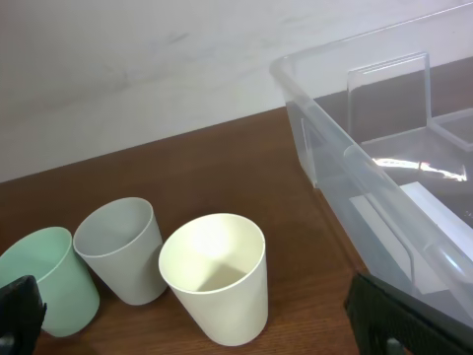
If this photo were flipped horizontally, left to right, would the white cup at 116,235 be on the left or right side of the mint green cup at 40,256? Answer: Left.
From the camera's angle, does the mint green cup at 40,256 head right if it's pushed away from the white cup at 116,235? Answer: No.
